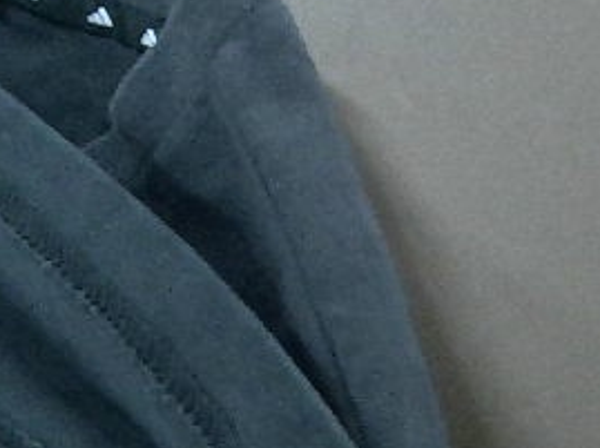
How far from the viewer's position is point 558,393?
21.5 cm

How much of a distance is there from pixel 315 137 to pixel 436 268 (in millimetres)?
39

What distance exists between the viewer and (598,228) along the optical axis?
0.713 ft

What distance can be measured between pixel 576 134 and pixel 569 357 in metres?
0.048

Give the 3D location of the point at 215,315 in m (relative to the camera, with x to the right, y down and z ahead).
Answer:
(-0.016, 0.018, 0.197)

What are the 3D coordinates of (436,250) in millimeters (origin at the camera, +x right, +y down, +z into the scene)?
(30, 6, 224)

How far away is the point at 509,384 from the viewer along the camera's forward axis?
0.712 feet

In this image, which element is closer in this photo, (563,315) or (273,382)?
(273,382)

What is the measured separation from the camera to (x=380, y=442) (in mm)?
195

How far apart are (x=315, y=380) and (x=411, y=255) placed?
40mm

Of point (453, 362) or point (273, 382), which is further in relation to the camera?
point (453, 362)

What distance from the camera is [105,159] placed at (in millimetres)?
233

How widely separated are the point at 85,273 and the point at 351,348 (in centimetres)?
5.5

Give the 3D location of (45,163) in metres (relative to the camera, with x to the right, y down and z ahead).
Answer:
(-0.054, -0.013, 0.219)

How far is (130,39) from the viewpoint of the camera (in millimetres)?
240

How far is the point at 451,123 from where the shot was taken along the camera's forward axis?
22.6 cm

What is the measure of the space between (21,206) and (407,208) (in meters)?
0.082

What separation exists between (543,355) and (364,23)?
83 mm

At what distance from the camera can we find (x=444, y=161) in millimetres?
226

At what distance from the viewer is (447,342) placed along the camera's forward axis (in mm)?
221
